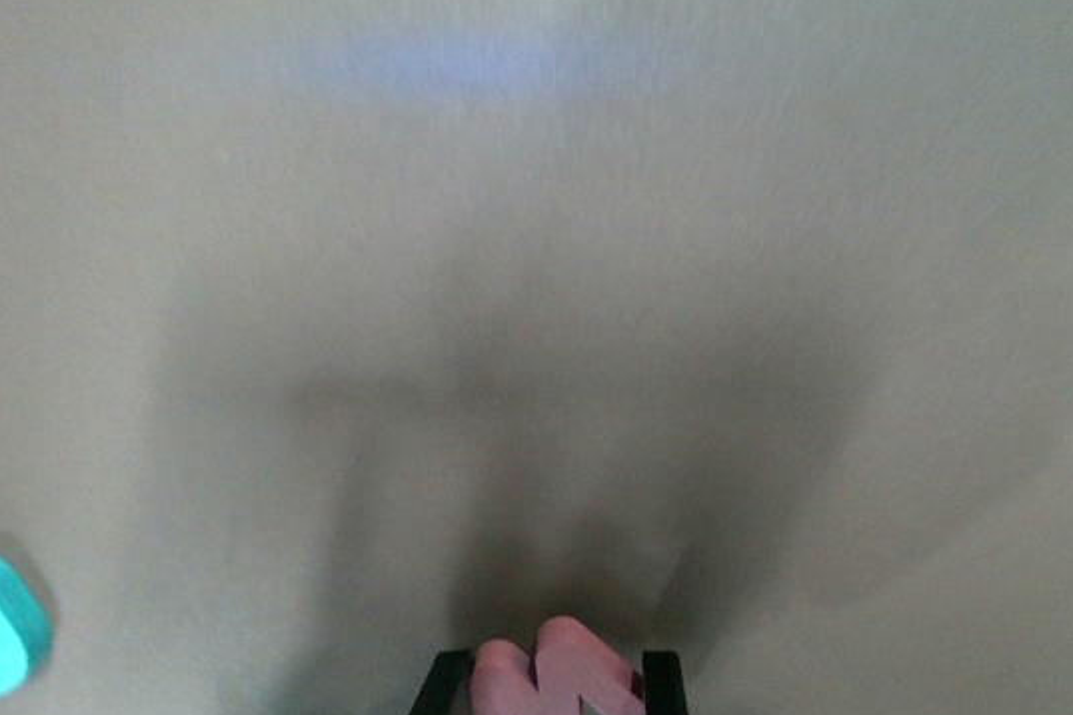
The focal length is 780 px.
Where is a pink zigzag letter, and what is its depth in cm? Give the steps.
Pixel: (578, 668)
Opposite edges: (474, 710), (624, 661)
Size in the image = √((624 − 474)² + (710 − 661)²) = 158 px
Actual size ≈ 3.0 cm
Depth = focal length × actual size ÷ size in the image = 780 × 3.0 ÷ 158 = 14.8 cm
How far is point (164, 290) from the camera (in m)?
0.14
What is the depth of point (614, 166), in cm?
13.1
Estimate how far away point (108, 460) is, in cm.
14.4
